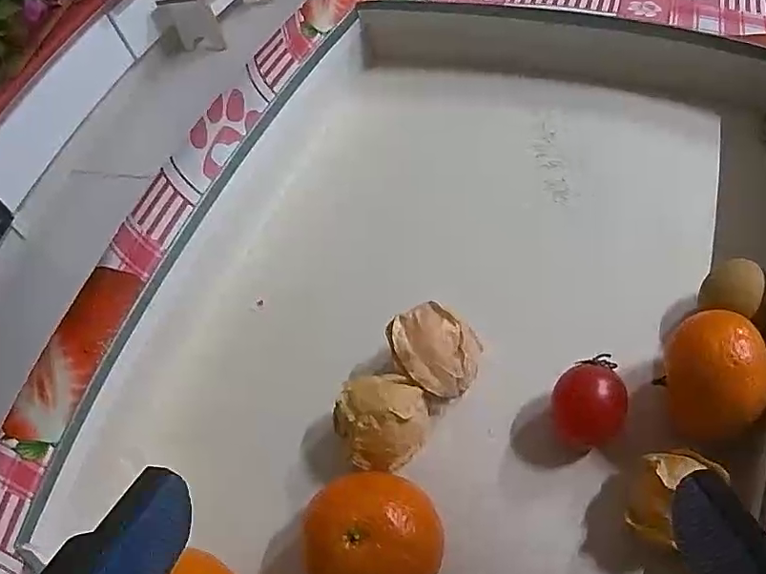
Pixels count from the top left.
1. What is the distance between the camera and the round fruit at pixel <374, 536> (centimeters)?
Approx. 13.9 cm
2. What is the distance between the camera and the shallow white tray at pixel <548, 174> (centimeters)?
Approx. 23.1 cm
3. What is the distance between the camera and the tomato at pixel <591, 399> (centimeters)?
Approx. 15.9 cm
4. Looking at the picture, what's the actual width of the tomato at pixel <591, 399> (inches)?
Approx. 0.9 in
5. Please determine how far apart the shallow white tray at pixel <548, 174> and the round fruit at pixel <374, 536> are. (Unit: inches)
Approx. 6.2 in
